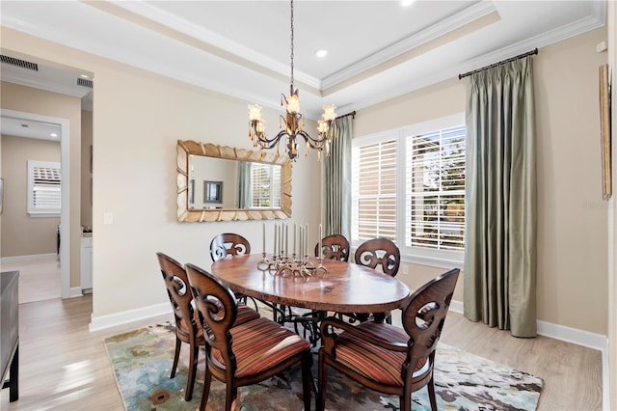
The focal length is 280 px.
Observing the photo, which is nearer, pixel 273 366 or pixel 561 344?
pixel 273 366

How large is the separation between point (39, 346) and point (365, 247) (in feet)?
10.6

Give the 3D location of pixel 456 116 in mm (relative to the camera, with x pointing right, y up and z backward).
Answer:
(1853, 1117, -3445)

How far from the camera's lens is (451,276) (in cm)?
136

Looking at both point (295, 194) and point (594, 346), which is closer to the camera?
point (594, 346)

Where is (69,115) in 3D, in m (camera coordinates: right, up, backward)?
(-3.49, 1.32, -4.02)

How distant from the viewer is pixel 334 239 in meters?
3.11

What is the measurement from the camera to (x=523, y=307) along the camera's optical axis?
2.77 m

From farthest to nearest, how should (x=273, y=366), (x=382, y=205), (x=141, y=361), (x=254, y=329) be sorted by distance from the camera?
1. (x=382, y=205)
2. (x=141, y=361)
3. (x=254, y=329)
4. (x=273, y=366)

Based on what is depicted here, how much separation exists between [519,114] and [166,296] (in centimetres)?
457

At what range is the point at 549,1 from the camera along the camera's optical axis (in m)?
2.29

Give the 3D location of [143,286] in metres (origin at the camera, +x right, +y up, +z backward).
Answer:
(-1.98, -0.96, -3.29)

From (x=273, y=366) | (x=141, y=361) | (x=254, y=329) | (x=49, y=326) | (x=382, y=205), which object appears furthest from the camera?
(x=382, y=205)

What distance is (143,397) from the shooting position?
1.86 m

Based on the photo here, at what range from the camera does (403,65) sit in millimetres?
3297

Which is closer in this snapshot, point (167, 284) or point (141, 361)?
point (167, 284)

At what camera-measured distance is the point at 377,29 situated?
2.95m

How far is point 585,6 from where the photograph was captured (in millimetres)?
2357

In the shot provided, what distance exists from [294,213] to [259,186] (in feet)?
2.71

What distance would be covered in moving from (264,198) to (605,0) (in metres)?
4.06

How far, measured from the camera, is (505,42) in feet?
9.47

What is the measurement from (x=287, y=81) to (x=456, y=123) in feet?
7.44

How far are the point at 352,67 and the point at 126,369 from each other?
406cm
